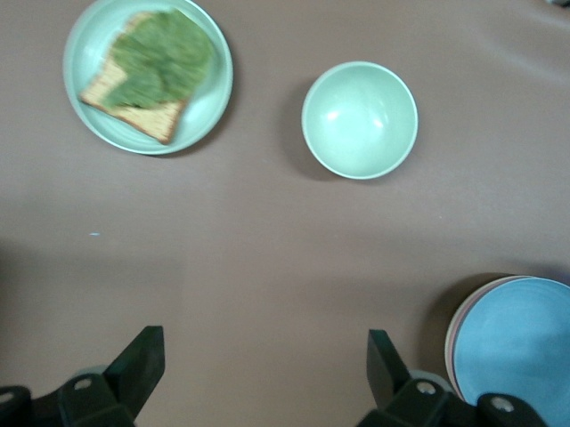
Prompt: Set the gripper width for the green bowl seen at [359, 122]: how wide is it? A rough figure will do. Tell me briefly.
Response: Around 0.14 meters across.

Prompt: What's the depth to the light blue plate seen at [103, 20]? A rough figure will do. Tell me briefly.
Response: It's about 0.42 meters away.

